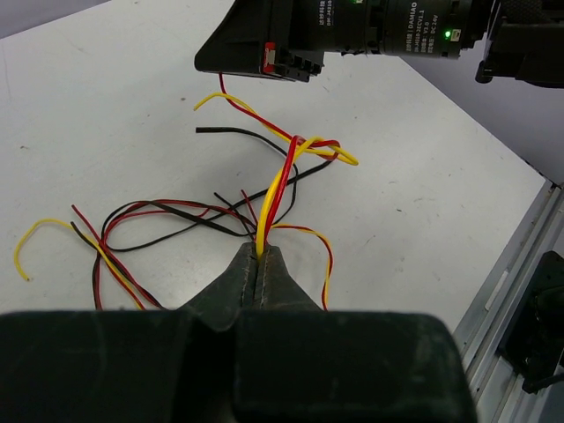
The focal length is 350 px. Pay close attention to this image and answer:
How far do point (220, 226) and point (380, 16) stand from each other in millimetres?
283

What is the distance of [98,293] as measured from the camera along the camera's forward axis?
14.34 inches

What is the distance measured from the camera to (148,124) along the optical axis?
0.463 m

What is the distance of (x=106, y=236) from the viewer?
387 mm

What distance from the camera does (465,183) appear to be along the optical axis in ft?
1.802

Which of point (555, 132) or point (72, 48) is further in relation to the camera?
point (555, 132)

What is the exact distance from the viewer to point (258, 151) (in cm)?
48.6

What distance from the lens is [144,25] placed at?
0.535 metres

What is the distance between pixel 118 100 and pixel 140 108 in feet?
0.103

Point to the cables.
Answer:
(275, 189)

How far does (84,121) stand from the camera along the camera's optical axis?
44.4 centimetres

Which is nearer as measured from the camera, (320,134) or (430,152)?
(320,134)

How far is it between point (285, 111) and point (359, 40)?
30.4 centimetres

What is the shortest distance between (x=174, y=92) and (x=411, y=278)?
0.419 m

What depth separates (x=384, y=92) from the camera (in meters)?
0.594

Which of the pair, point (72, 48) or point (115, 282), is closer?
point (115, 282)

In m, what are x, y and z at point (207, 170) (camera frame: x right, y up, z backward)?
(-0.089, 0.058, -0.455)

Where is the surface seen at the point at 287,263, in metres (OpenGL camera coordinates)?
(0.015, -0.060, -0.426)
